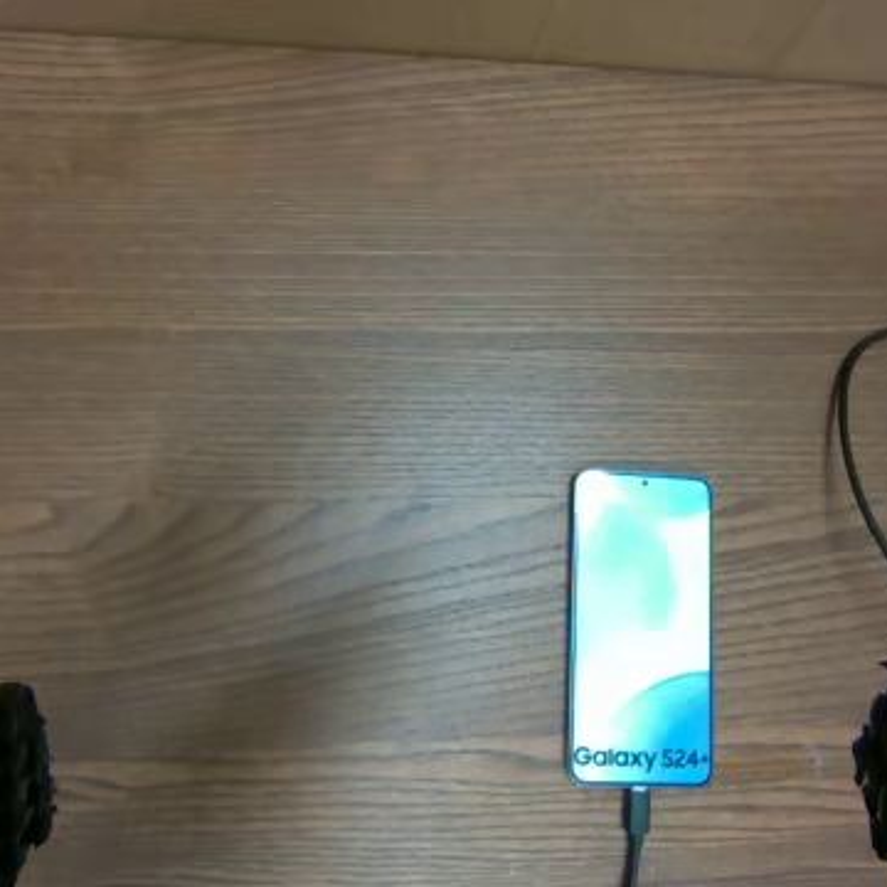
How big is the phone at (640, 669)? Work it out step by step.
Physical size ≈ 15.7 cm
Opposite edges: (640, 474), (640, 784)
Size in pixels = 784 - 474 = 310 px
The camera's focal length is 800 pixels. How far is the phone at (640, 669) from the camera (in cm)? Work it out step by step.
Depth = focal length × physical size / size in pixels = 800 × 15.7 / 310 = 40.5 cm
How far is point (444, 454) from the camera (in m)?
0.421
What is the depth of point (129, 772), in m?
0.378
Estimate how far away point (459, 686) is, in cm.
40.4
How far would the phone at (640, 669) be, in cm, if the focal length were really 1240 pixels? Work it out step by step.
Depth = focal length × physical size / size in pixels = 1240 × 15.7 / 310 = 62.8 cm
